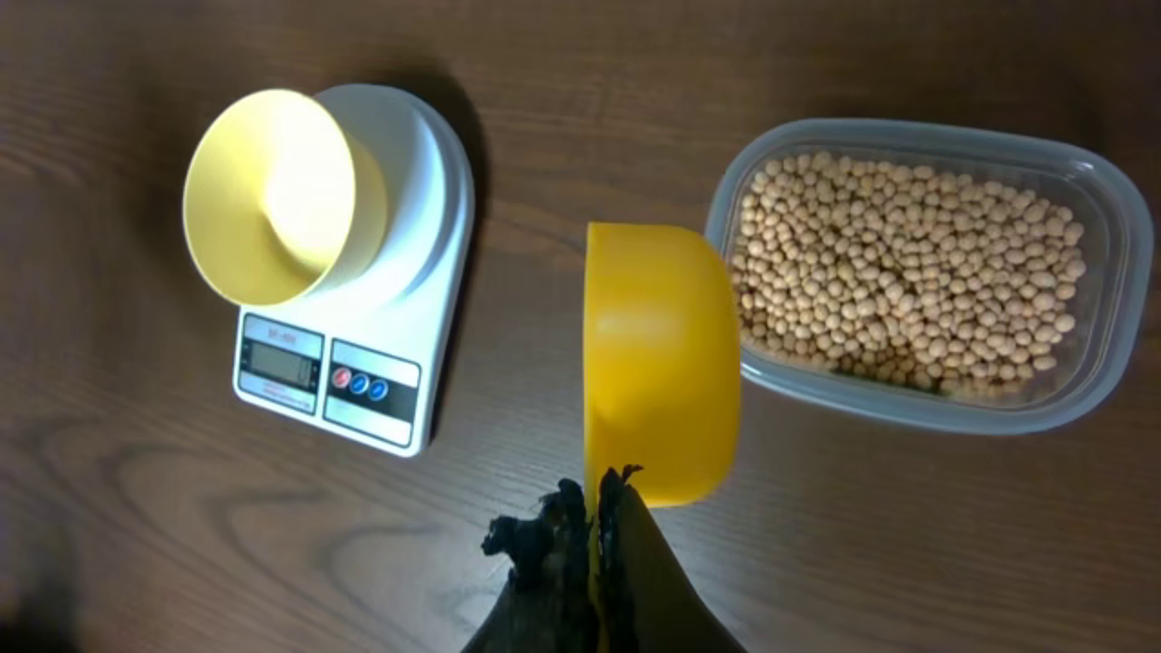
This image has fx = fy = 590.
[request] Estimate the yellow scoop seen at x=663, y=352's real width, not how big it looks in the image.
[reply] Approximately 3.0 cm.
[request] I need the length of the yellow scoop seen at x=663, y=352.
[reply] 5.5 cm.
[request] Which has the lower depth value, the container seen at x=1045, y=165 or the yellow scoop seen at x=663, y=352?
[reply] The yellow scoop.
